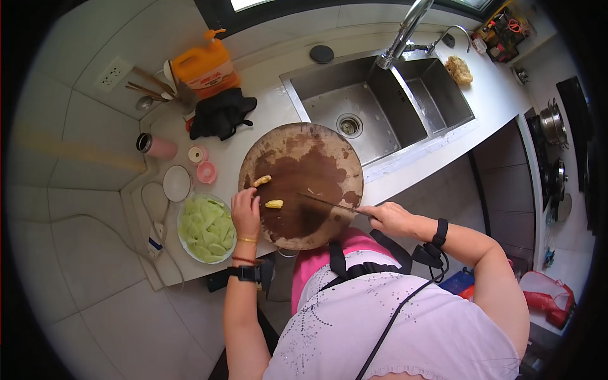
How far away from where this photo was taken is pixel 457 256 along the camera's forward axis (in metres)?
0.281

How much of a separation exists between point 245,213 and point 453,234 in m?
0.440

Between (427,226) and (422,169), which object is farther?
(422,169)

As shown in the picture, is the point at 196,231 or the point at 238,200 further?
the point at 196,231

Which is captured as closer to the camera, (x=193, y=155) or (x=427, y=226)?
(x=427, y=226)

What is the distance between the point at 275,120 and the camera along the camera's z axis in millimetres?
554

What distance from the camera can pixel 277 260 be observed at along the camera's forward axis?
1267 millimetres

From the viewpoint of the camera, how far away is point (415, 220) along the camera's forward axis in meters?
0.343

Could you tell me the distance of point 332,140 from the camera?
1.693ft

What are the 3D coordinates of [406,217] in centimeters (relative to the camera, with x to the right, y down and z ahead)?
(21.3, 6.3, 35.6)

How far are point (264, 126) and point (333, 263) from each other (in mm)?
420

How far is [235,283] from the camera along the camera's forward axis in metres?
0.359

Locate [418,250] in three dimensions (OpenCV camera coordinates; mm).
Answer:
(231, 128, 325)

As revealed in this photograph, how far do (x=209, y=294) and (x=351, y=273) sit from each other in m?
0.767

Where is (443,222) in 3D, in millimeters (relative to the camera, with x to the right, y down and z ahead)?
(286, 73, 317)

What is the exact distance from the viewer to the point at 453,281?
3.859 ft

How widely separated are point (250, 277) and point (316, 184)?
28.2 centimetres

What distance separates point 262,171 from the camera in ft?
1.685

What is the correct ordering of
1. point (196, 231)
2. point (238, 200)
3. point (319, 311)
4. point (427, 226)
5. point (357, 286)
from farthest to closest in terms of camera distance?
point (196, 231), point (238, 200), point (427, 226), point (357, 286), point (319, 311)

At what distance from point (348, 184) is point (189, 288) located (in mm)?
765

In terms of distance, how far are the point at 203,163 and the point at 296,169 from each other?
0.277m

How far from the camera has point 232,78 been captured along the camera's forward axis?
0.490 meters

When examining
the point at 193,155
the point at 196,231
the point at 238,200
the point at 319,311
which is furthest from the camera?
the point at 193,155
